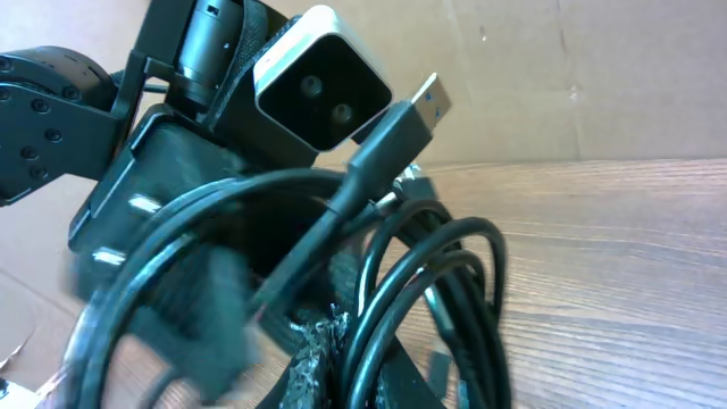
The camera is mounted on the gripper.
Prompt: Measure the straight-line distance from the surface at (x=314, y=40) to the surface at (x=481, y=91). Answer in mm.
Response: 511 millimetres

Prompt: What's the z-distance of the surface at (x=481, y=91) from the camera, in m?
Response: 0.581 metres

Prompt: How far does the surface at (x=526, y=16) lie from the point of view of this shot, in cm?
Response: 47.1 centimetres

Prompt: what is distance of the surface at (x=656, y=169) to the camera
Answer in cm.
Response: 49.4 centimetres

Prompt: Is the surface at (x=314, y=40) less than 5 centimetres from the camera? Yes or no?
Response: no

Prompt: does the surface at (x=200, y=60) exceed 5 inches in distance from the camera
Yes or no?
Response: yes

